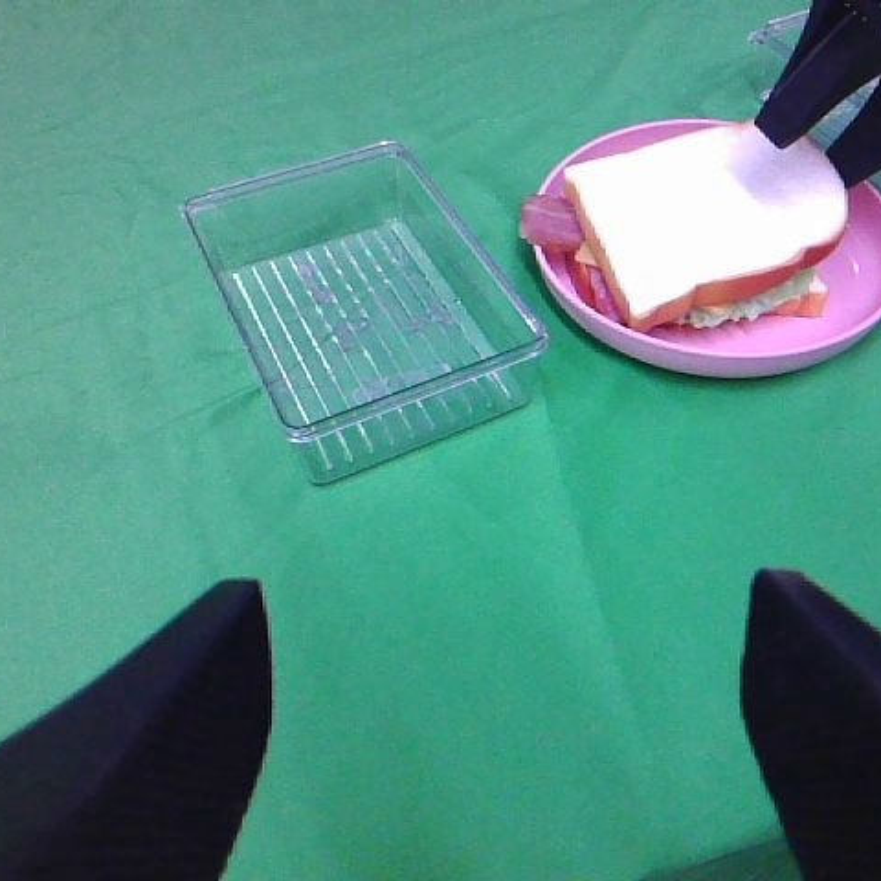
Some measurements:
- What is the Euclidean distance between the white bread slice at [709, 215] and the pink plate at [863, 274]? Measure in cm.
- About 10.2 cm, straight-line.
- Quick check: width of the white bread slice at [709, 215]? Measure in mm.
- My estimate is 140 mm.
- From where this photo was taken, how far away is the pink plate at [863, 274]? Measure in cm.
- Roughly 51.9 cm from the viewpoint.
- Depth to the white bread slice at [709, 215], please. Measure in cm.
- I'd estimate 49.0 cm.
